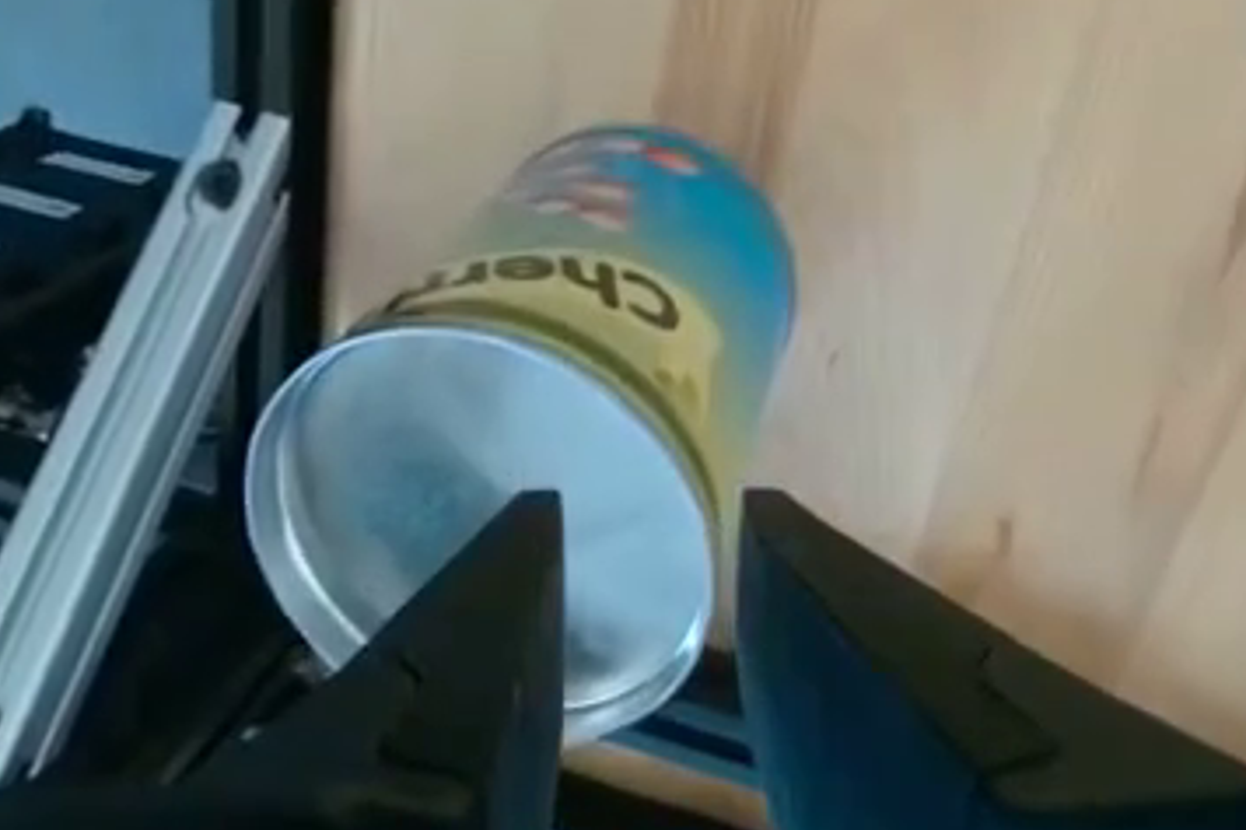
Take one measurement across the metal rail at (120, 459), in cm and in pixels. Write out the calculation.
Real size ≈ 2.5 cm
Endpoints: (57, 431), (175, 484)
Apparent size = √((175 − 57)² + (484 − 431)²) = 129 px
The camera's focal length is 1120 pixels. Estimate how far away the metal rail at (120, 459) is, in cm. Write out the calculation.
Distance from the camera = focal length × real size ÷ apparent size = 1120 × 2.5 ÷ 129 = 21.7 cm
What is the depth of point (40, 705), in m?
0.212
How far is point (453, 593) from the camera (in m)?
0.077
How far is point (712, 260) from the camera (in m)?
0.179
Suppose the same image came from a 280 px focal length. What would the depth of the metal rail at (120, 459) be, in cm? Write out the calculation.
Distance from the camera = focal length × real size ÷ apparent size = 280 × 2.5 ÷ 129 = 5.4 cm
